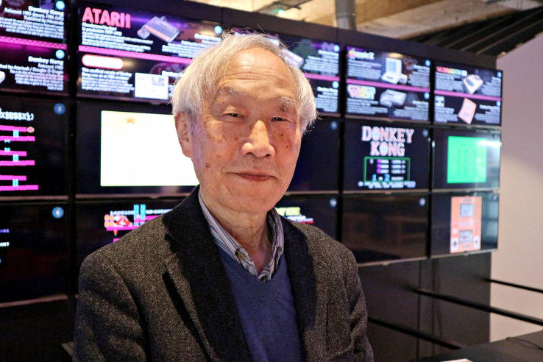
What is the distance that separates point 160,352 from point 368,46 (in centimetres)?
314

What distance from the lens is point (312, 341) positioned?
4.00 feet

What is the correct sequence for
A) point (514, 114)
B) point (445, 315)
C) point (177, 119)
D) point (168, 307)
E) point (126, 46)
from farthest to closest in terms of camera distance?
point (514, 114), point (445, 315), point (126, 46), point (177, 119), point (168, 307)

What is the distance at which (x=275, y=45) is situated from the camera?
1328 millimetres

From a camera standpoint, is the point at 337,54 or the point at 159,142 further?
the point at 337,54

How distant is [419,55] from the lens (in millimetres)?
3999

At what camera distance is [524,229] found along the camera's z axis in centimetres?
508

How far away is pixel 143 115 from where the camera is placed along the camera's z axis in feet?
9.26

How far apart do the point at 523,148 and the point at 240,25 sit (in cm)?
332

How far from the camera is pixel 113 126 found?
2731 millimetres

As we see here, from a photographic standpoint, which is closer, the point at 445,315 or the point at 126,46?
the point at 126,46

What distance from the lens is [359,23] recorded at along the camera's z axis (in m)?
6.76

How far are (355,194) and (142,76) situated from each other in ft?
5.58

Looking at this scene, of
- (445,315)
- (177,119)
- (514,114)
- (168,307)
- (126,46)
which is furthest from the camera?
(514,114)

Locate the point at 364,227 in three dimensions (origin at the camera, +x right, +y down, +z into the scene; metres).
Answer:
(0.68, 0.34, 3.70)

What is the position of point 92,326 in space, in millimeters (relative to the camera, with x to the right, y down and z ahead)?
(-372, 301, 1049)

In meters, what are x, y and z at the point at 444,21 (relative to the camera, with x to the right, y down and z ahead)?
(2.52, -2.32, 7.43)

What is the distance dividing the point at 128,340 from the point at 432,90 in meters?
3.52

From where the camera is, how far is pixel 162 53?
285cm

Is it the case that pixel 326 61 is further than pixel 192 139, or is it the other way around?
pixel 326 61

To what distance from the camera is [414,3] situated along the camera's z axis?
6286 millimetres

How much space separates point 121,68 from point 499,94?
10.9ft

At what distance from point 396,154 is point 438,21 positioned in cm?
441
